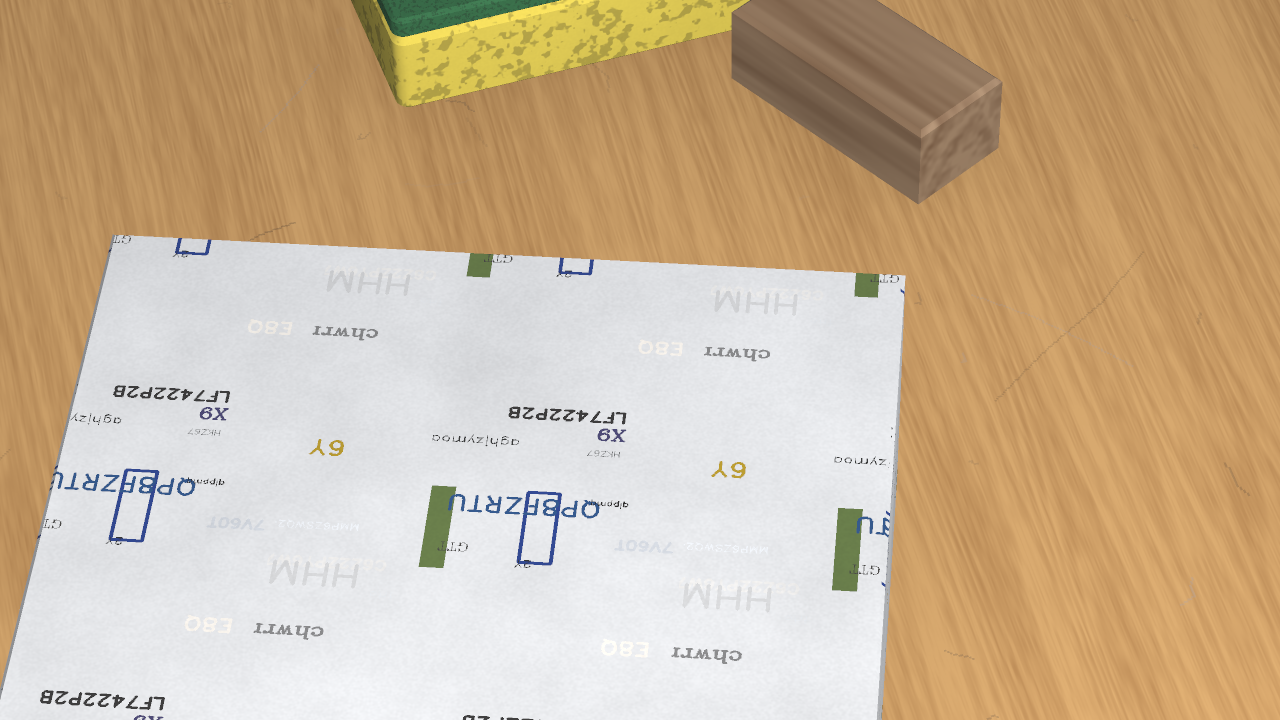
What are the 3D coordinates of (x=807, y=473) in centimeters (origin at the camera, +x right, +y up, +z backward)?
(3.4, -2.3, -87.8)

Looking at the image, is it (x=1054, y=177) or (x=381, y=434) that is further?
(x=1054, y=177)

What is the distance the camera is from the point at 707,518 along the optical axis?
0.870 meters

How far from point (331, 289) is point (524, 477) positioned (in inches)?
2.72

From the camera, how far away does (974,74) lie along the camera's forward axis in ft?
3.362

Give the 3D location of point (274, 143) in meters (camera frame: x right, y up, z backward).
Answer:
(-0.088, 0.052, -1.047)

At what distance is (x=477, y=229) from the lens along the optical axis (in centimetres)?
102.5

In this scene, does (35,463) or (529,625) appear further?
(35,463)

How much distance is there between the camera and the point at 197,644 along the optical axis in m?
0.849

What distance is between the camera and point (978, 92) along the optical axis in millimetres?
1021

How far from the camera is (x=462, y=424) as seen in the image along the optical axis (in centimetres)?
88.9

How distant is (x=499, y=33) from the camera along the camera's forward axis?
1.045 metres

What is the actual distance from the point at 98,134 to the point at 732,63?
155 mm

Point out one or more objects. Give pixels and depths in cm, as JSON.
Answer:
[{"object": "block", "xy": [870, 87], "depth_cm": 102.2}]

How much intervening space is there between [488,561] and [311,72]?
0.772ft

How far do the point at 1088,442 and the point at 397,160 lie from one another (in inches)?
7.31

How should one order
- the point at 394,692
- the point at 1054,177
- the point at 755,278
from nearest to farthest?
the point at 394,692 < the point at 755,278 < the point at 1054,177

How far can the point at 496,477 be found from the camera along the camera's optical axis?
2.883ft
